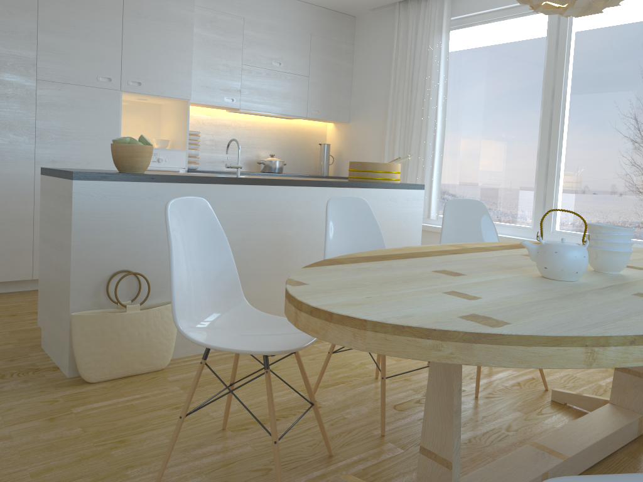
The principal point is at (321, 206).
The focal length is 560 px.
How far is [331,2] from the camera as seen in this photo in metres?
5.62

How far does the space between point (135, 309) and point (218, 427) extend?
0.74m

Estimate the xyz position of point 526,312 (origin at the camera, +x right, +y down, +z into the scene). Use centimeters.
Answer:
(45, 24, 123)

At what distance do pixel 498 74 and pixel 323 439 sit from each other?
3.71 m

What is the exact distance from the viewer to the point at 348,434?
2152mm

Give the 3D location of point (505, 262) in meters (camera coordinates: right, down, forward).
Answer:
(0.65, 0.20, 1.97)

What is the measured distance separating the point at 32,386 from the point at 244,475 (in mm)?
1191

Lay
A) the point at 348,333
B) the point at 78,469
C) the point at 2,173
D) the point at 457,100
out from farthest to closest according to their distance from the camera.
the point at 457,100, the point at 2,173, the point at 78,469, the point at 348,333

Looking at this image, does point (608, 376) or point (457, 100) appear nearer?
point (608, 376)

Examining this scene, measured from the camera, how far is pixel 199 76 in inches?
196

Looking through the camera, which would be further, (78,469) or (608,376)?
(608,376)

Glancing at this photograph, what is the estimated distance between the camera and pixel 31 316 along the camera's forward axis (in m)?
3.48

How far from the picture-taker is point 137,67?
443 centimetres

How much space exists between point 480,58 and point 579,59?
2.97 ft

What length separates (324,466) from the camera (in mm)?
1911

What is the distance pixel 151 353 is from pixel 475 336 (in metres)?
1.99

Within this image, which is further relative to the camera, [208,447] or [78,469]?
[208,447]

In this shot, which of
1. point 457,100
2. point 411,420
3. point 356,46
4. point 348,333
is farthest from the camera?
point 356,46

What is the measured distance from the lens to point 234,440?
2.06 m

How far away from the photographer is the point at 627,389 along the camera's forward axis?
230cm

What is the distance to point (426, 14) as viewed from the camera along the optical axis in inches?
206

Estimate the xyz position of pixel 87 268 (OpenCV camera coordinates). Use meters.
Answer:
(-1.08, 0.29, 2.56)

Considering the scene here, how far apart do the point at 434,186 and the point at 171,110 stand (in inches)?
98.2
